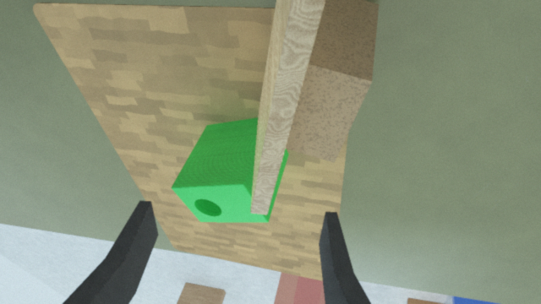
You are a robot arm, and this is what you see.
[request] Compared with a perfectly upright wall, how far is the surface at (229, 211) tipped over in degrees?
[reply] 90
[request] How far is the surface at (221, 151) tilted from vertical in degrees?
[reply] 0
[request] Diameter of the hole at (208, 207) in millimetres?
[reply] 24
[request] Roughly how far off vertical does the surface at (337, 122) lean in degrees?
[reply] 90
